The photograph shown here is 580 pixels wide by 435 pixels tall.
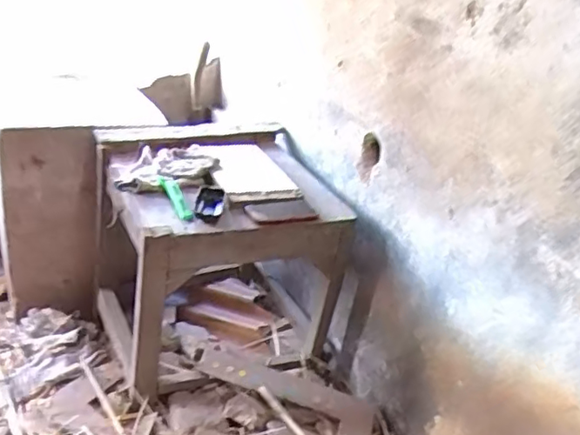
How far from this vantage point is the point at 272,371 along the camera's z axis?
1280 mm

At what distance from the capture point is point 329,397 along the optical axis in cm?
126.5

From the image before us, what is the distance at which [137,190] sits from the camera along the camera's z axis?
1.116 metres

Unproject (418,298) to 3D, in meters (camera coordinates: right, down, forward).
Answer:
(0.242, 0.154, 1.115)

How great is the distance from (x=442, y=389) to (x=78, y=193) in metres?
0.855

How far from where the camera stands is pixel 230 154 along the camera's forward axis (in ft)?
4.240

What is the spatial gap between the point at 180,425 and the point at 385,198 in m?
0.592

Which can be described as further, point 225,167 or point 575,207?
point 225,167

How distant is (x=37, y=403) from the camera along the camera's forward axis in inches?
44.58

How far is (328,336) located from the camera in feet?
4.403

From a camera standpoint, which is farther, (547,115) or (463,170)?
(463,170)

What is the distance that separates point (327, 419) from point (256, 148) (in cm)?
60.8

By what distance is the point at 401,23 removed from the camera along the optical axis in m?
1.082

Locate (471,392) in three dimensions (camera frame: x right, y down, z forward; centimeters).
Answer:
(31.8, 30.7, 103.8)

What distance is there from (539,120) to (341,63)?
1.678 feet

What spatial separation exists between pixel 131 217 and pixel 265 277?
535mm

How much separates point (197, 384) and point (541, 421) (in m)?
0.664

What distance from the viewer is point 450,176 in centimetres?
101.4

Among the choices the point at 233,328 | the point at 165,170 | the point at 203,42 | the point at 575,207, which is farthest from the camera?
the point at 203,42

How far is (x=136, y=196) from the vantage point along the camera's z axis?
1.148 metres

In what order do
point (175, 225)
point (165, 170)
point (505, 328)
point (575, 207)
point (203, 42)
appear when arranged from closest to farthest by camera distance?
point (575, 207), point (505, 328), point (175, 225), point (165, 170), point (203, 42)

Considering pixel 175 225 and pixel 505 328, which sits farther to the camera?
pixel 175 225

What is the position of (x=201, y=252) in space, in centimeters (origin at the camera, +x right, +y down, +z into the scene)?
(-15.8, 6.3, 105.4)
